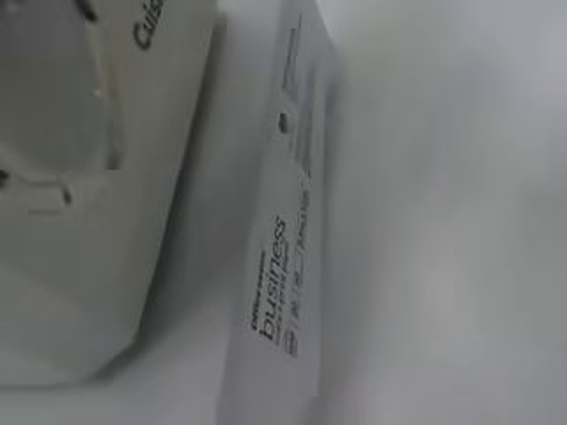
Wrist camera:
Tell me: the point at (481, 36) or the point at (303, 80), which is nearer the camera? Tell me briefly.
The point at (303, 80).

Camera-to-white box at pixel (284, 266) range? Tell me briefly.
About 17.5 cm from the camera.

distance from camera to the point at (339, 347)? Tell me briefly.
19.8 cm.

